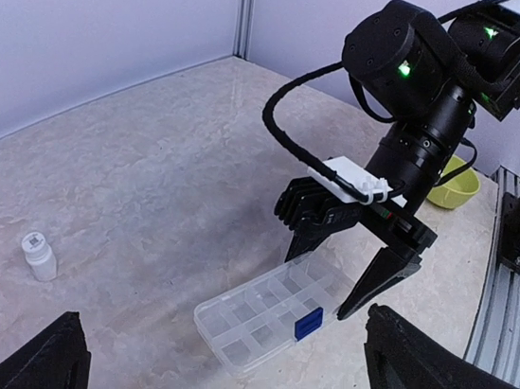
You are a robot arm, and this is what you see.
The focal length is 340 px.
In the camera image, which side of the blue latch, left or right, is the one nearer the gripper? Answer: Left
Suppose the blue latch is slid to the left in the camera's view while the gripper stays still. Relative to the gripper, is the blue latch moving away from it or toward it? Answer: Toward it
